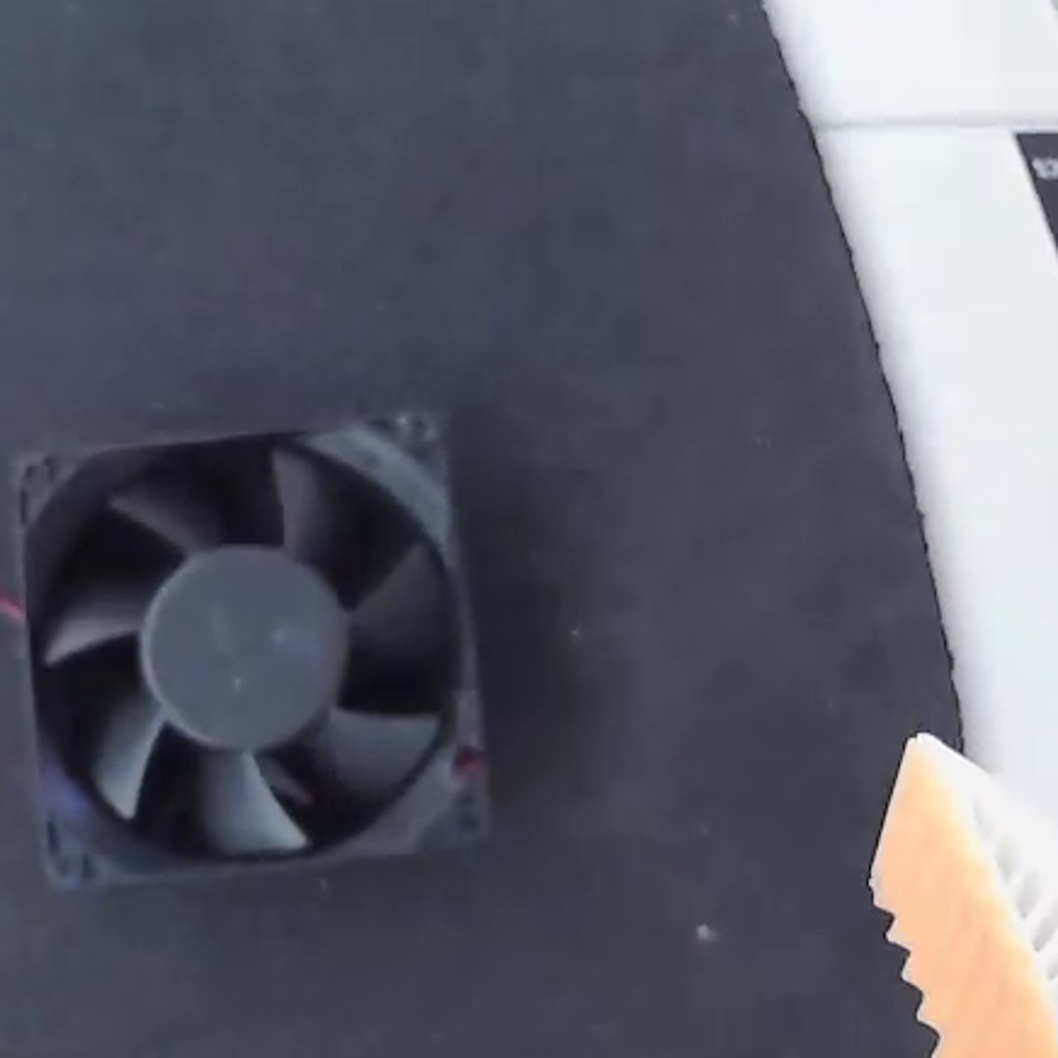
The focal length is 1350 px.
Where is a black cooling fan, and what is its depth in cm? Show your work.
Pixel: (248, 646)
Opposite edges: (29, 672), (466, 628)
Apparent span = √((466 - 29)² + (672 - 628)²) = 439 px
Real span ≈ 9.2 cm
Depth = focal length · real span / apparent span = 1350 · 9.2 / 439 = 28.3 cm
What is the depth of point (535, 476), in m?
0.32
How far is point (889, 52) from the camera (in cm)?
37.1
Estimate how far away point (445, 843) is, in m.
0.27
